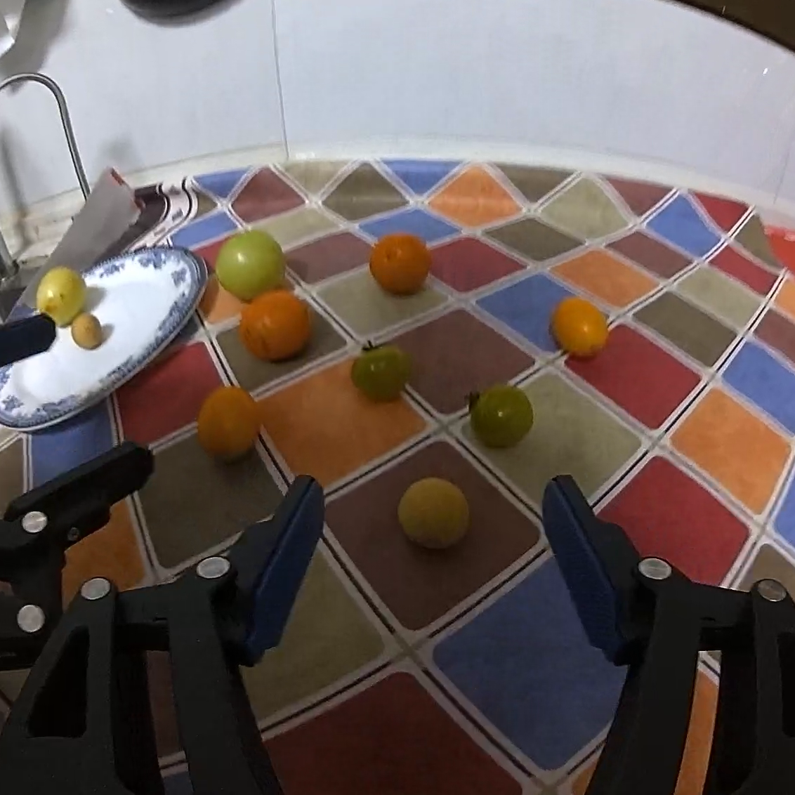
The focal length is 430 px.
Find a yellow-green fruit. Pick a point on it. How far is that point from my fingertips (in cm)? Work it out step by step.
Where the fingertips would meet: at (436, 485), depth ~ 12.9 cm
Yellow-green fruit: at (432, 511), depth ~ 15.6 cm
Forward = object depth - fingertip depth = 15.6 - 12.9 = 2.7 cm
Right of the fingertips ~ -0.1 cm
Down from the fingertips ~ 1.8 cm
Straight-line distance = sqrt(forward**2 + right**2 + down**2) = sqrt(2.7**2 + (-0.1)**2 + 1.8**2) = 3.2 cm
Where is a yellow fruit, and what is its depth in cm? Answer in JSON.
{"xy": [230, 413], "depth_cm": 18.0}
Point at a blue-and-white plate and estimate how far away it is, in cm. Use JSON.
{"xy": [144, 296], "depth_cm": 29.5}
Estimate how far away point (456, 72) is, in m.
0.348
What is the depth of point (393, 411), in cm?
21.7
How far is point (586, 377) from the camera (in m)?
0.234
